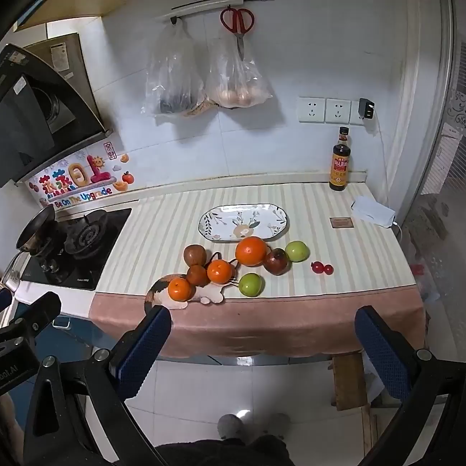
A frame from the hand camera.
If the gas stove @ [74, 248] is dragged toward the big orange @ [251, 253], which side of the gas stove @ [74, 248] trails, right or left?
left

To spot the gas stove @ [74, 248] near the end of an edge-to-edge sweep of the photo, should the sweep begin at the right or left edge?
right

